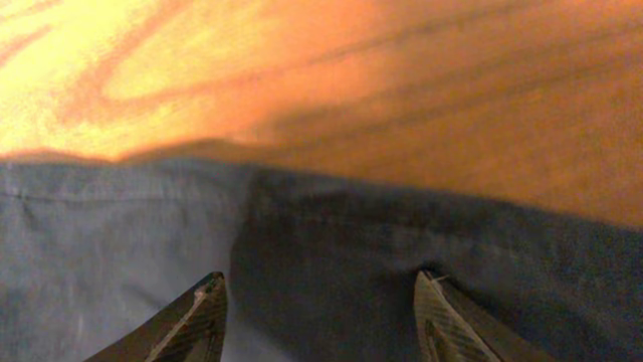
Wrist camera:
[request] How far in front of the tool tip does the navy garment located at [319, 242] sit along the gripper's axis, ignoring sideways offset?
Options: 3 centimeters | 2 centimeters | 11 centimeters | 6 centimeters
[reply] 2 centimeters
